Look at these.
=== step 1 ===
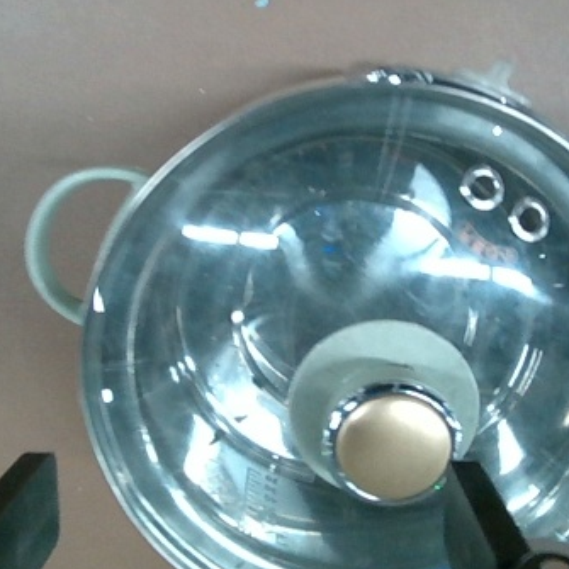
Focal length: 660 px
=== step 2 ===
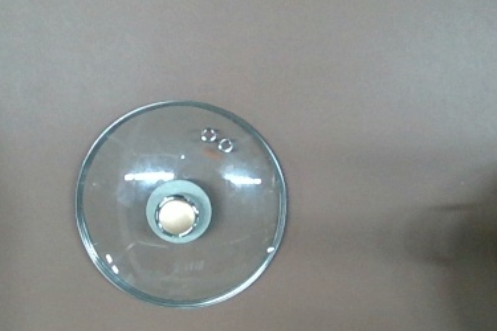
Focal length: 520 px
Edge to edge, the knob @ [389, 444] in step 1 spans 3.7 cm.
